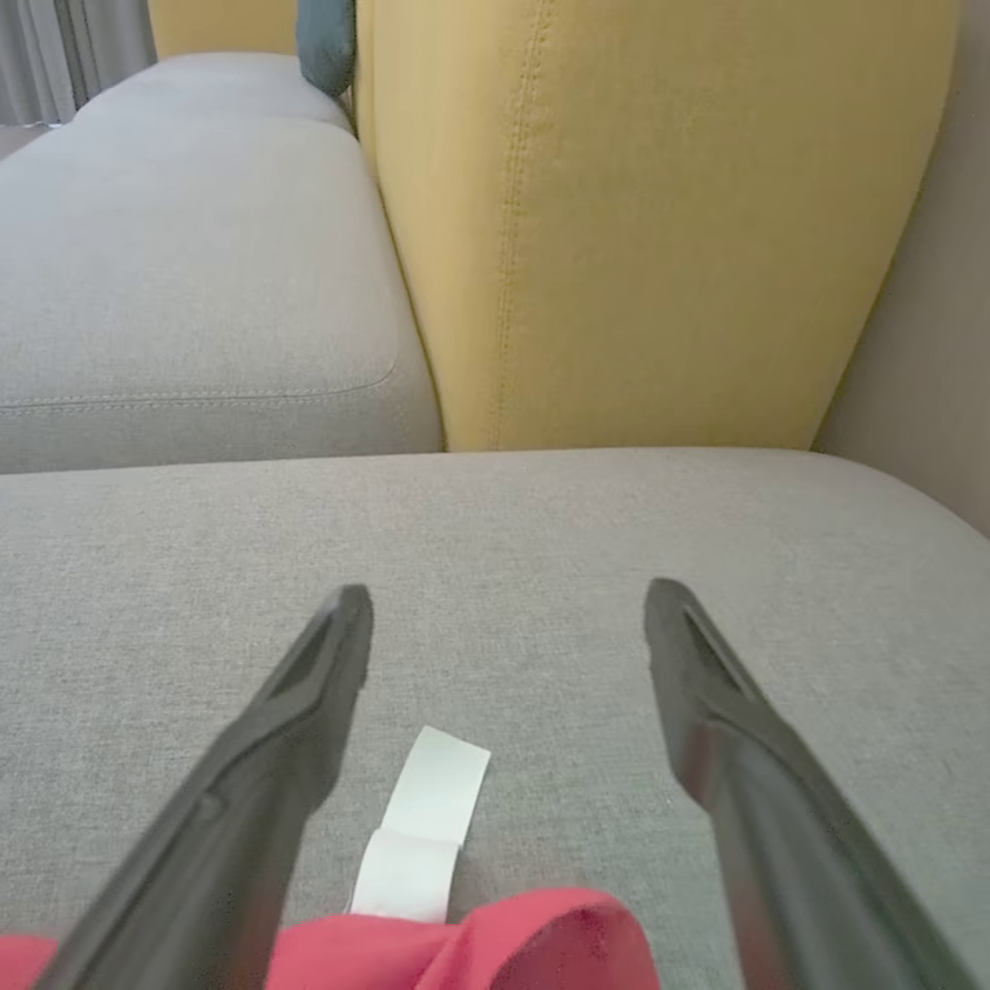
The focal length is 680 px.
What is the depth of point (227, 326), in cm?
53.3
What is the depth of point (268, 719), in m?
0.08
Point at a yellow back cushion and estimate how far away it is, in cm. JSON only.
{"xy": [649, 206], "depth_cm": 41.2}
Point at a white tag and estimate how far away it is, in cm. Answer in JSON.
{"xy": [431, 813], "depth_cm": 20.6}
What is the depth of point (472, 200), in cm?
44.0
